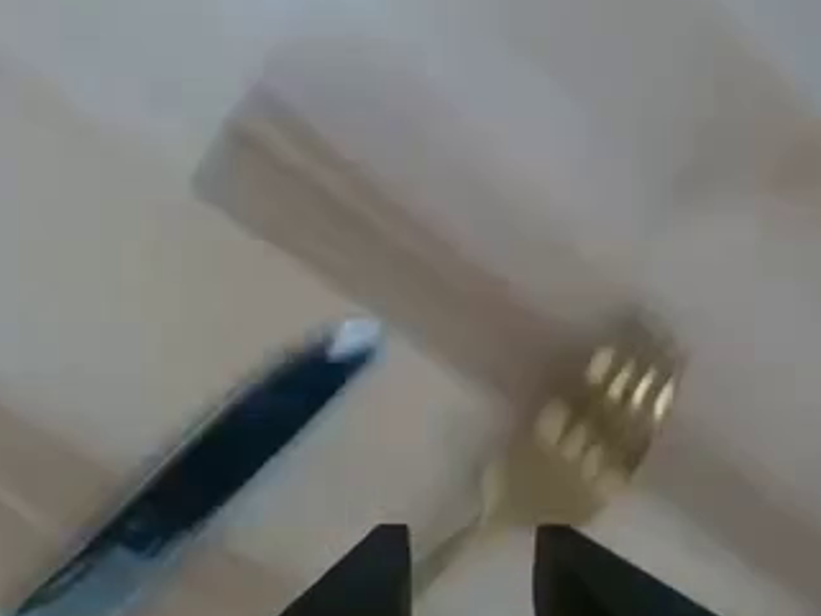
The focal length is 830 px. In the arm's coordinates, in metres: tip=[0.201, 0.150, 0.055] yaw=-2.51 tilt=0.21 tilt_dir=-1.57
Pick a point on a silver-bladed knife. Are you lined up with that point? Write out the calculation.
Silver-bladed knife: pixel (185, 502)
Where the gripper would land: (409, 449)
Error right in the picture ~ -0.046 m
Error up in the picture ~ -0.010 m
Picture right, in the arm's axes = (cos(yaw), sin(yaw)) = (cos(-2.51), sin(-2.51)) = (-0.807, -0.590)
Picture up, in the arm's axes = (-sin(yaw), cos(yaw)) = (0.590, -0.807)
Move = error right * picture right + error up * picture up = -0.046 * (-0.807, -0.590) + (-0.010) * (0.590, -0.807) = (0.031, 0.035) m
Goal = tip + move = (0.201, 0.150) + (0.031, 0.035) = (0.232, 0.185) m
Distance to move = sqrt(0.031**2 + 0.035**2) = 0.047 m
Lined up (within 0.02 m)? 0.047 >= 0.02, so no
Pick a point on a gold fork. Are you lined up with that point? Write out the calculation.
Gold fork: pixel (592, 415)
Where the gripper would land: (409, 449)
Error right in the picture ~ 0.039 m
Error up in the picture ~ 0.006 m
Picture right, in the arm's axes = (cos(yaw), sin(yaw)) = (cos(-2.51), sin(-2.51)) = (-0.807, -0.590)
Picture up, in the arm's axes = (-sin(yaw), cos(yaw)) = (0.590, -0.807)
Move = error right * picture right + error up * picture up = 0.039 * (-0.807, -0.590) + 0.006 * (0.590, -0.807) = (-0.028, -0.028) m
Goal = tip + move = (0.201, 0.150) + (-0.028, -0.028) = (0.173, 0.122) m
Distance to move = sqrt((-0.028)**2 + (-0.028)**2) = 0.040 m
Lined up (within 0.02 m)? 0.040 >= 0.02, so no
